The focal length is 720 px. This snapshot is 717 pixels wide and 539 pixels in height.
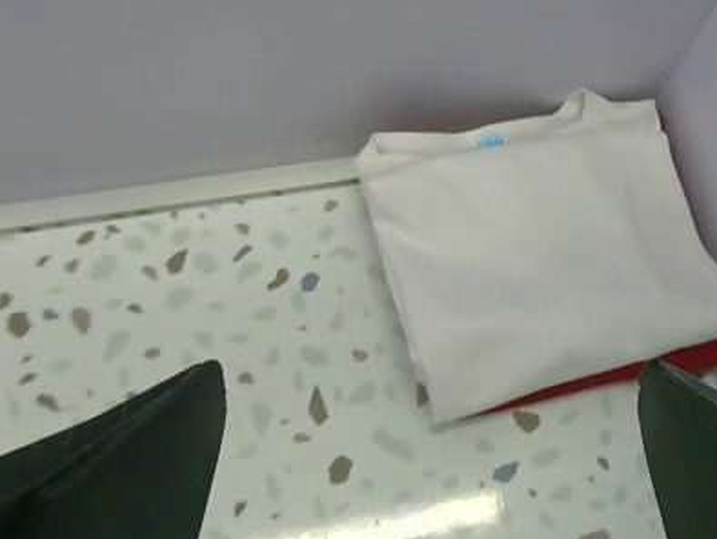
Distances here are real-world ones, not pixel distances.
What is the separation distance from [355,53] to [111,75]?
151 mm

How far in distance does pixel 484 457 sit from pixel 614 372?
110mm

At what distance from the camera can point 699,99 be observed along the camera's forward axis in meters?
0.524

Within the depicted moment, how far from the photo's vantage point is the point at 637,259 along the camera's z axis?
485 mm

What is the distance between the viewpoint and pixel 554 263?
476mm

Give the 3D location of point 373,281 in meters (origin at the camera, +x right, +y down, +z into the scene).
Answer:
(0.012, 0.009, 0.525)

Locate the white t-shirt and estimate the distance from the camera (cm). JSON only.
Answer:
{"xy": [541, 248], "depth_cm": 48.1}

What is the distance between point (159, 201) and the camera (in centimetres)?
55.4

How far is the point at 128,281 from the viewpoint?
20.57 inches

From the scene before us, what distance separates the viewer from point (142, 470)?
0.111 metres

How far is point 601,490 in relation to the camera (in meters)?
0.464

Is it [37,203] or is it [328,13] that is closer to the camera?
[328,13]

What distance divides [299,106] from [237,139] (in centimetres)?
5.4

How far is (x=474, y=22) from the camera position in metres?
0.469

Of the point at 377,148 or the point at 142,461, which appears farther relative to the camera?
the point at 377,148

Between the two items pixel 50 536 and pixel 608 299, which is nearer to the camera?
pixel 50 536

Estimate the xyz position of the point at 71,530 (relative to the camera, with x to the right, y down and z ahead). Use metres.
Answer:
(-0.035, 0.032, 0.091)

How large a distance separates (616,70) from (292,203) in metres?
0.270

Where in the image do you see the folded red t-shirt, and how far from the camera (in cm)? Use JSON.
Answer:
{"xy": [714, 352], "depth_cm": 49.3}
